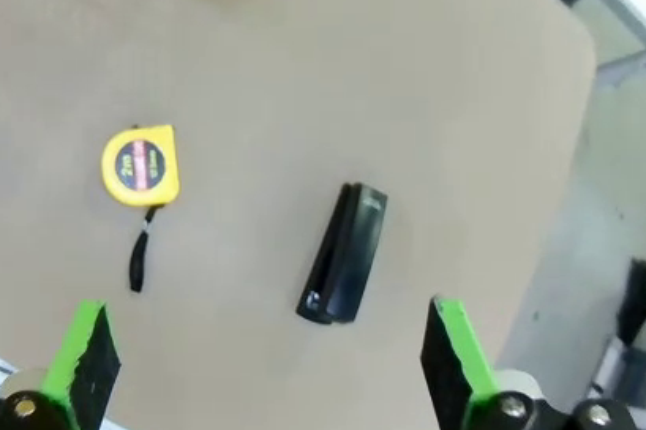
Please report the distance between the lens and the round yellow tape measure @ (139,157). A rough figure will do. 426 millimetres
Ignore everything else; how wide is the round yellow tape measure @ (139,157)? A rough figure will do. 56 millimetres
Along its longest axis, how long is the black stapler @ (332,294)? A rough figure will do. 116 millimetres
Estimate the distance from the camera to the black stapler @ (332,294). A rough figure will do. 420 millimetres
